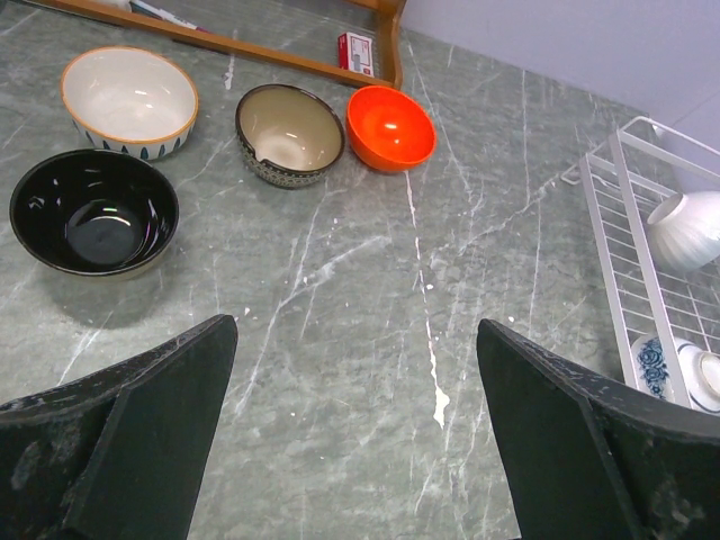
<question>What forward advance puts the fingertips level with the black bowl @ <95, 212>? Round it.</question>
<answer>Roughly 19 cm.</answer>
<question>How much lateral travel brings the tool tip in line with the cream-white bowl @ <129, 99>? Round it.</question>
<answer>Just about 23 cm to the left.</answer>
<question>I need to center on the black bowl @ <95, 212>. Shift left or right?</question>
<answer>Hmm, left.</answer>
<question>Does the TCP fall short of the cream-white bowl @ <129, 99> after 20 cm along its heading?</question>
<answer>yes</answer>
